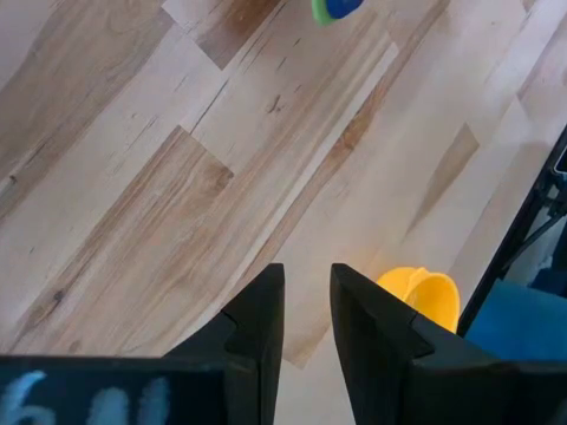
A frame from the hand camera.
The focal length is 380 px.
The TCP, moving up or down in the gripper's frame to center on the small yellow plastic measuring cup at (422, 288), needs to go 9.7 centimetres down.
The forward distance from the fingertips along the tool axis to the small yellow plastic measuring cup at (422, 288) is 15.9 centimetres.
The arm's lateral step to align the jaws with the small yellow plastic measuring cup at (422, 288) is 10.1 centimetres to the right.
